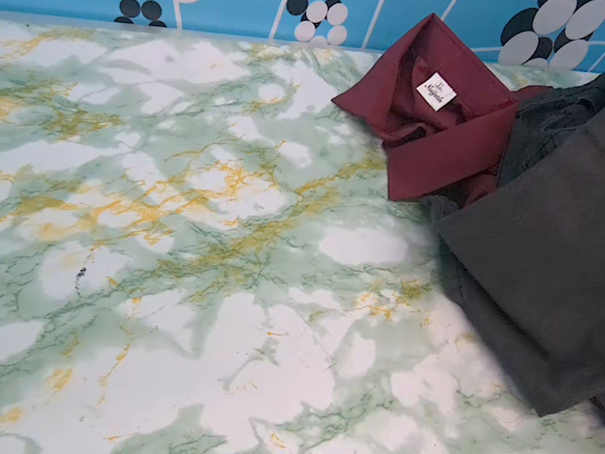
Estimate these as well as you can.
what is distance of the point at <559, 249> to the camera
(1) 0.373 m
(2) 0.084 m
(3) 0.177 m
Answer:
1
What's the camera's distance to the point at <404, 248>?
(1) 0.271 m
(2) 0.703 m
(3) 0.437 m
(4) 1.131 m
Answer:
3
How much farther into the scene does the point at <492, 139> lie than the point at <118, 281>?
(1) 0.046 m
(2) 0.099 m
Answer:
2
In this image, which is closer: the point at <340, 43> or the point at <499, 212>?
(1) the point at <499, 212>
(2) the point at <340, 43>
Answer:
1
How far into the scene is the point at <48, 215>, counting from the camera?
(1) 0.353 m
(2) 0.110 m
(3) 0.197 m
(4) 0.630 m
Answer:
1
